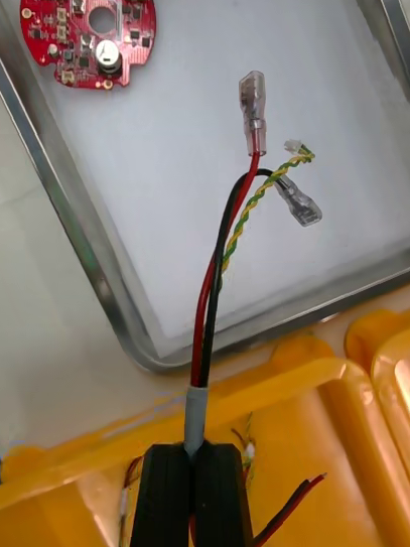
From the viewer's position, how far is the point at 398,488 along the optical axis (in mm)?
266

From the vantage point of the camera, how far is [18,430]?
0.331 metres

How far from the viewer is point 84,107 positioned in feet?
0.920

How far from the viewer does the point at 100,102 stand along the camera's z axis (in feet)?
0.918

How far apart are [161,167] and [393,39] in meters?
0.172

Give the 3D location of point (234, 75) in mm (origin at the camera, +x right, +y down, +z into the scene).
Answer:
(21, -141, 277)

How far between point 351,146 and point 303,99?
1.89 inches

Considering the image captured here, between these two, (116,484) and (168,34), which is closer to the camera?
(168,34)

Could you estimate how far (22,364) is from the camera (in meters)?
0.321

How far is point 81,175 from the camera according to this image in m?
0.289

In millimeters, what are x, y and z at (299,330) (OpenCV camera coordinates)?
(74, 45, 316)

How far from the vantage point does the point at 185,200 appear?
29.2cm

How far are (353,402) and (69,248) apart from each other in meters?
0.229

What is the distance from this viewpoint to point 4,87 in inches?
9.93

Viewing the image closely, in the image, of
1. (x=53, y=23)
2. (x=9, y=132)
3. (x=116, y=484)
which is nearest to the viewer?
(x=53, y=23)

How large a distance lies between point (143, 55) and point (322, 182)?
0.156m

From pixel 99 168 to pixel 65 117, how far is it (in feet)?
0.143

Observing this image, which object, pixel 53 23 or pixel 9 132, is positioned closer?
pixel 53 23

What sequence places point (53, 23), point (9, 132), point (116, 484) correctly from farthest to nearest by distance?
point (116, 484), point (9, 132), point (53, 23)

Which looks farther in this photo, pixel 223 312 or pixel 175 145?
pixel 223 312

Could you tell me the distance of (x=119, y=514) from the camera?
0.341 meters

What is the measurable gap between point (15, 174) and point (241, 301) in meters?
0.197

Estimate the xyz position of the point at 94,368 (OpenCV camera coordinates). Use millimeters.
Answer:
(-90, 76, 321)
